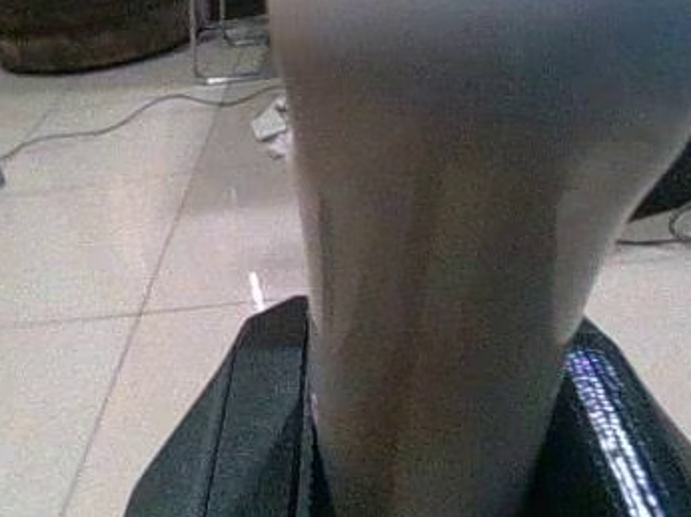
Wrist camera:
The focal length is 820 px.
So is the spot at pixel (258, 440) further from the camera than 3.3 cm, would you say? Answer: Yes.
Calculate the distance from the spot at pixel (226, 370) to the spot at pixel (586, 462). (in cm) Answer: 3.3 cm.
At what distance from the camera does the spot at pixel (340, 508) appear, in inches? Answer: 2.8 in.
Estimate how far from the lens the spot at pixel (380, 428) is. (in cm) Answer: 6.1 cm.
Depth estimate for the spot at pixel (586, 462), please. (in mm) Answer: 66 mm.
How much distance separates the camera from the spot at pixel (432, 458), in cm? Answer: 6.2 cm.
